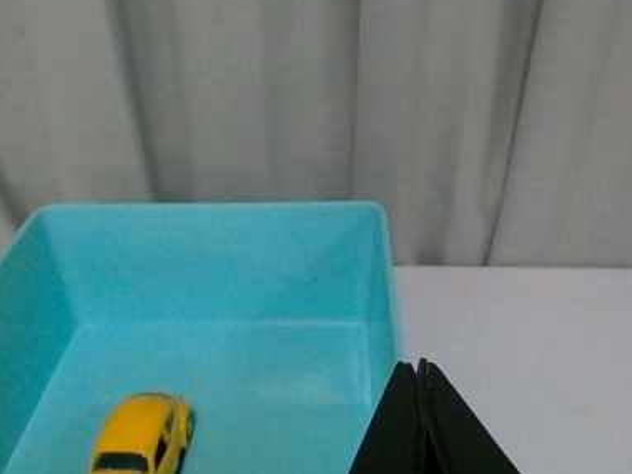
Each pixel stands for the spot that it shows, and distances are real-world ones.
Prompt: Length of the straight line joining the spot at pixel (436, 15) and the spot at pixel (434, 95)?
Response: 2.3 inches

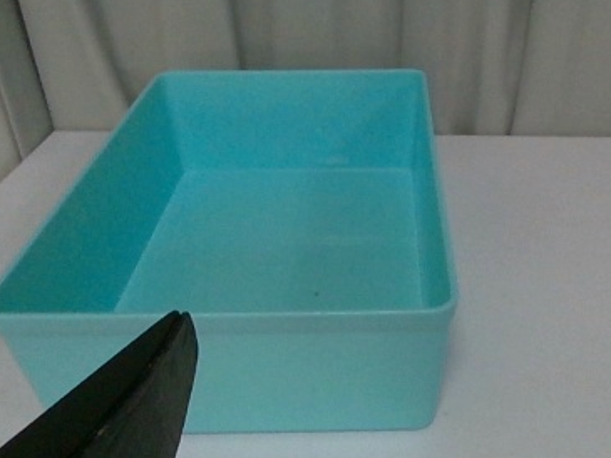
Prompt: Length of the straight line joining the spot at pixel (524, 348) and the spot at pixel (320, 291)?
Response: 6.0 inches

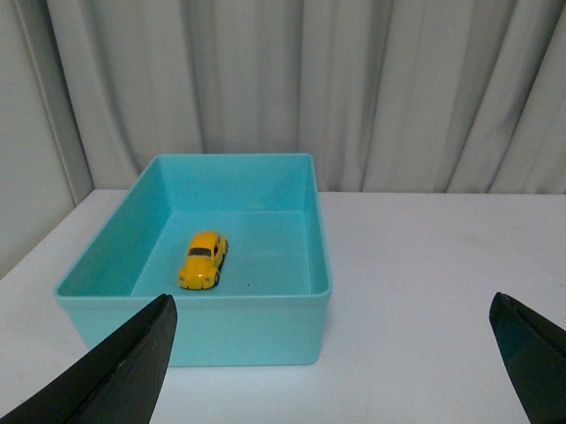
Prompt: Length of the straight line joining the spot at pixel (180, 394) and the spot at pixel (65, 247)?
Response: 13.3 inches

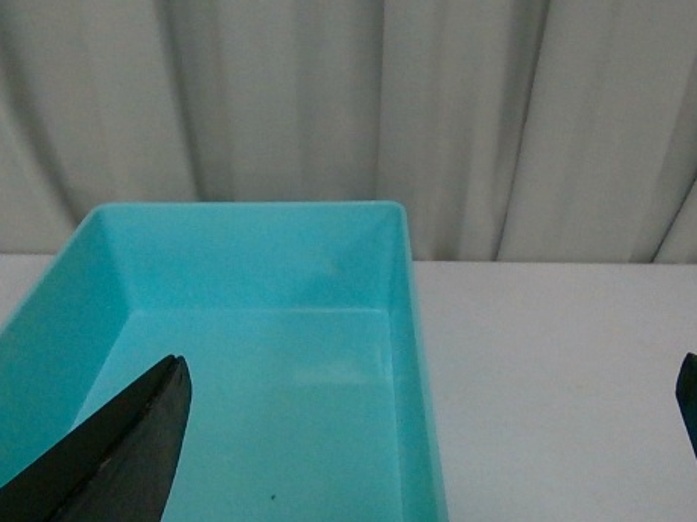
Prompt: Length of the straight line joining the spot at pixel (100, 208) and the spot at pixel (269, 38)?
Response: 7.3 inches

